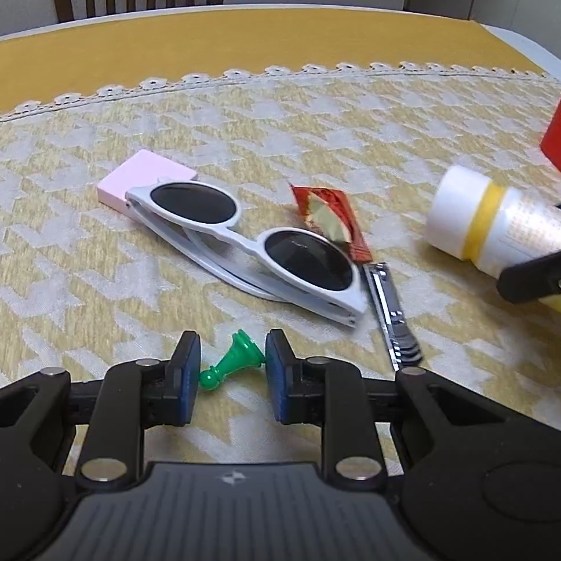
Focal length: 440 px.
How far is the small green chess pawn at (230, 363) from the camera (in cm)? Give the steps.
True span ≈ 2.8 cm
Edges: (202, 389), (255, 343)
Apparent span = √((255 - 202)² + (389 - 343)²) = 70 px
Depth = focal length × true span / apparent span = 440 × 2.8 / 70 = 17.6 cm
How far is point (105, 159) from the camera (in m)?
0.27
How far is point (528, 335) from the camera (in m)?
0.18
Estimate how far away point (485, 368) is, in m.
0.17
